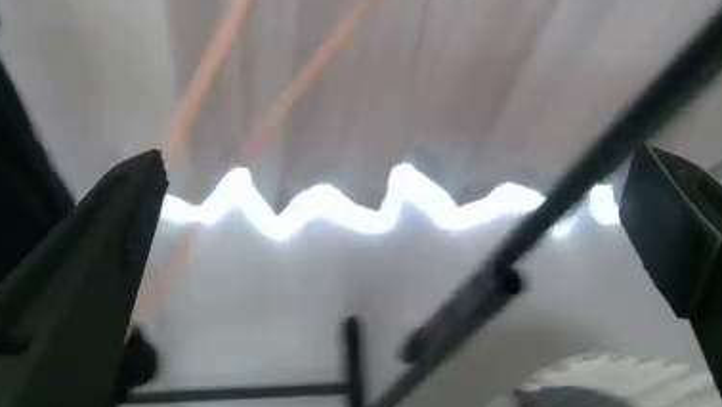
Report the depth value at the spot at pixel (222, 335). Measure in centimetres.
115.9cm
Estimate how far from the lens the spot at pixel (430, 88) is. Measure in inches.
44.0in
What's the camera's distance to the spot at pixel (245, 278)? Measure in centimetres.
120.9cm
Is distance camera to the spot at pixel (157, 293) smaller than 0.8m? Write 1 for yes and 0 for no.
0
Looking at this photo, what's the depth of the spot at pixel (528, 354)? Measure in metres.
1.266m
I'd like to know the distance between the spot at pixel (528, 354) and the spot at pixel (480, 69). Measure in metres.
0.586m
